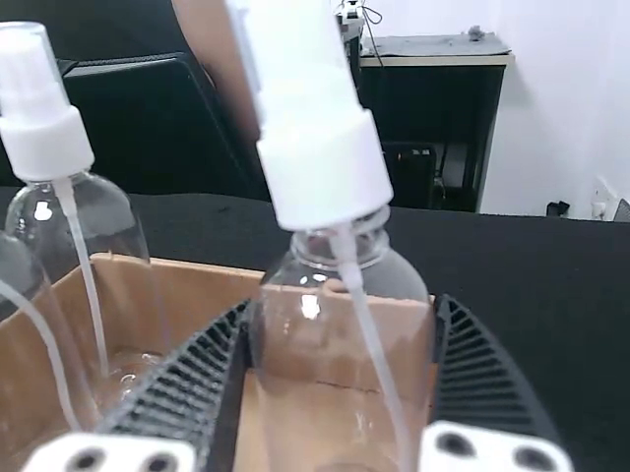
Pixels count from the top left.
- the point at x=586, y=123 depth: 57.8 in
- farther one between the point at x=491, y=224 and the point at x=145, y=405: The point at x=491, y=224
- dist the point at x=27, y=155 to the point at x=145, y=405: 3.9 in
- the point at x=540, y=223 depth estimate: 11.3 in
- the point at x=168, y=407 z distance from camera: 3.5 in
